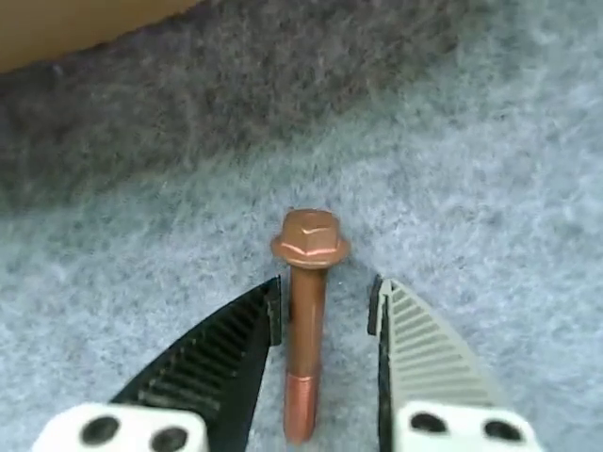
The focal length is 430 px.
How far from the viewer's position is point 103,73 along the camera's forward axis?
0.321 feet

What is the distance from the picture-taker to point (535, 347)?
12.7cm

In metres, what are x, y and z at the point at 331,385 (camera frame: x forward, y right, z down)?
(0.130, 0.011, 0.050)

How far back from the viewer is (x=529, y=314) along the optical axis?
122 mm

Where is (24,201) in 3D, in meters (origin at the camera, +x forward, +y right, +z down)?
(0.109, -0.069, -0.005)

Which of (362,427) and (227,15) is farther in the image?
(362,427)

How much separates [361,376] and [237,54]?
3.77 inches

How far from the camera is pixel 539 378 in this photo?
0.131 m

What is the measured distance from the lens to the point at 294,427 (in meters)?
0.127

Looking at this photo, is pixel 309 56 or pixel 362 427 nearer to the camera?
pixel 309 56

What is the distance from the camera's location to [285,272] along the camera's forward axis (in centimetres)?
11.7

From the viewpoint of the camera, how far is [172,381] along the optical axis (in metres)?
0.086

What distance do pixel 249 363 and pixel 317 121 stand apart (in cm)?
5.9

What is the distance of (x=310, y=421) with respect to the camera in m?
0.128

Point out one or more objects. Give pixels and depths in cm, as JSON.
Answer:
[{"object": "copper bolt", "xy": [305, 311], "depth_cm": 11.4}]

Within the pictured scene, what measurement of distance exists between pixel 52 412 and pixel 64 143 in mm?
85

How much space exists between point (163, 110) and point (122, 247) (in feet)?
0.126
